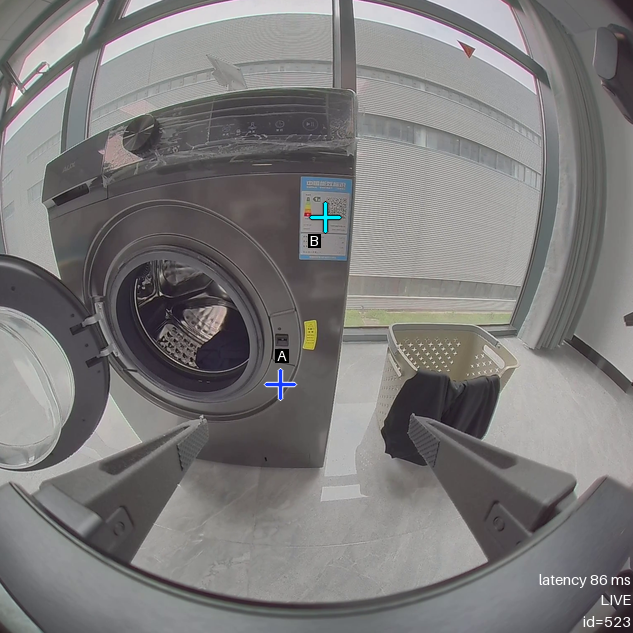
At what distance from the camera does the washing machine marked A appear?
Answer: Roughly 40.2cm.
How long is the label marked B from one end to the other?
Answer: It's 10.9cm long.
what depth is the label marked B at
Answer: It's about 26.8cm away.
